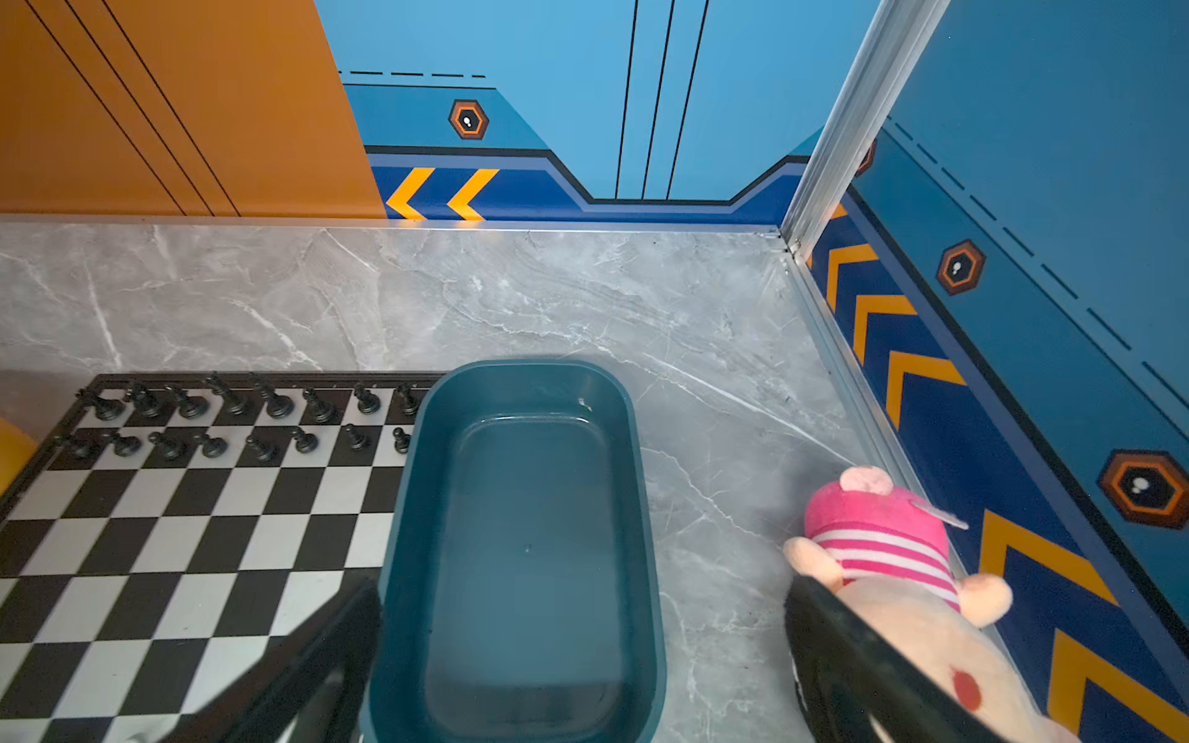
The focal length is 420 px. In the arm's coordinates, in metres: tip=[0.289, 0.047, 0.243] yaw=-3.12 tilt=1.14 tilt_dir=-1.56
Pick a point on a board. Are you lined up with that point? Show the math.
Board: at (167, 563)
Spot straight below the gripper: (568, 675)
Offset right in the picture ≈ -0.278 m
Offset up in the picture ≈ 0.061 m
Picture right, in the arm's axes = (cos(yaw), sin(yaw)) = (cos(-3.12), sin(-3.12)) = (-1.000, -0.022)
Picture up, in the arm's axes = (-sin(yaw), cos(yaw)) = (0.022, -1.000)
Move = offset right * picture right + offset up * picture up = -0.278 * (-1.000, -0.022) + 0.061 * (0.022, -1.000) = (0.279, -0.055) m
Target = tip + move = (0.289, 0.047) + (0.279, -0.055) = (0.568, -0.008) m
Length of the move = sqrt(0.279^2 + (-0.055)^2) = 0.284 m
Lined up (within 0.02 m)? 0.284 >= 0.02, so no
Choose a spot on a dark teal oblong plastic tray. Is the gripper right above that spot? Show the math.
Dark teal oblong plastic tray: at (522, 643)
Spot straight below the gripper: (568, 675)
Offset right in the picture ≈ -0.032 m
Offset up in the picture ≈ 0.018 m
Picture right, in the arm's axes = (cos(yaw), sin(yaw)) = (cos(-3.12), sin(-3.12)) = (-1.000, -0.022)
Picture up, in the arm's axes = (-sin(yaw), cos(yaw)) = (0.022, -1.000)
Move = offset right * picture right + offset up * picture up = -0.032 * (-1.000, -0.022) + 0.018 * (0.022, -1.000) = (0.032, -0.017) m
Target = tip + move = (0.289, 0.047) + (0.032, -0.017) = (0.321, 0.030) m
Length of the move = sqrt(0.032^2 + (-0.017)^2) = 0.036 m
Lined up (within 0.02 m)? 0.036 >= 0.02, so no
